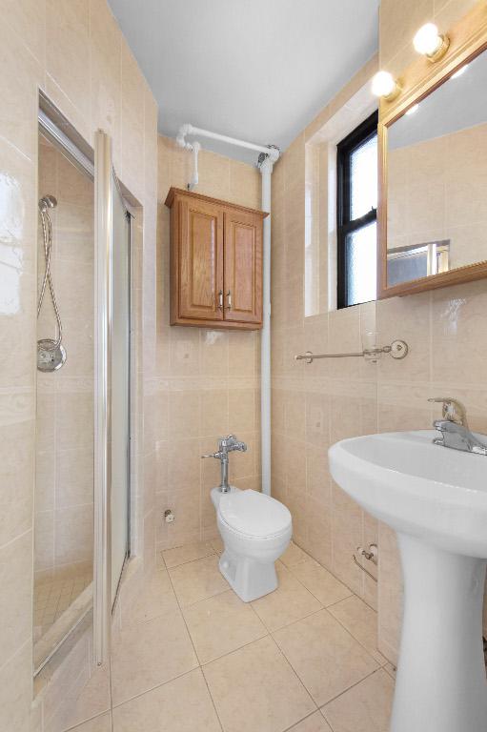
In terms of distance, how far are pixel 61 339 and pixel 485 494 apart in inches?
57.9

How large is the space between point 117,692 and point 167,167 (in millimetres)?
2402

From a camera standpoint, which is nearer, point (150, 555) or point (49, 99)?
point (49, 99)

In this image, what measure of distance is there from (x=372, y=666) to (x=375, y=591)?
0.29 metres

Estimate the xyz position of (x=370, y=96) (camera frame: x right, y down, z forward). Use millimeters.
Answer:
(619, -1314, 1481)

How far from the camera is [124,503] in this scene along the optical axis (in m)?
1.32

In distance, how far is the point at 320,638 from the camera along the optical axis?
3.93 feet

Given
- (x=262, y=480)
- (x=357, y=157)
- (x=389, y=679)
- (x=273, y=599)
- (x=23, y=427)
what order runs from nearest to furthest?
(x=23, y=427), (x=389, y=679), (x=273, y=599), (x=357, y=157), (x=262, y=480)

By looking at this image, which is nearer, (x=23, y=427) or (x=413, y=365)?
(x=23, y=427)

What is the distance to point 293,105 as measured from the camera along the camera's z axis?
162 centimetres

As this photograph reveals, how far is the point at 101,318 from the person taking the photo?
71cm

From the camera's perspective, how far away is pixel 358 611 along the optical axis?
52.3 inches

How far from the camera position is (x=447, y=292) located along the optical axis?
95 centimetres

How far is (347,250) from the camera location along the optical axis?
5.72 ft

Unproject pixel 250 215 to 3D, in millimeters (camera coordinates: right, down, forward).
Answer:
(41, -929, 1878)

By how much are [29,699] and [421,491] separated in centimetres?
110

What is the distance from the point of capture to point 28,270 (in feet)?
2.63

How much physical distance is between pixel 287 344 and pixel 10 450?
1.50m

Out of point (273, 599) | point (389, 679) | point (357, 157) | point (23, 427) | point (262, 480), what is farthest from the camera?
point (262, 480)

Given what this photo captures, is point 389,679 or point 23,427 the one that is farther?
point 389,679

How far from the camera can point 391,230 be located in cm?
107

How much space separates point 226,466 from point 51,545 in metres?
0.89

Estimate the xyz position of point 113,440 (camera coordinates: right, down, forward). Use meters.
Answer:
(-0.49, 0.28, 1.14)
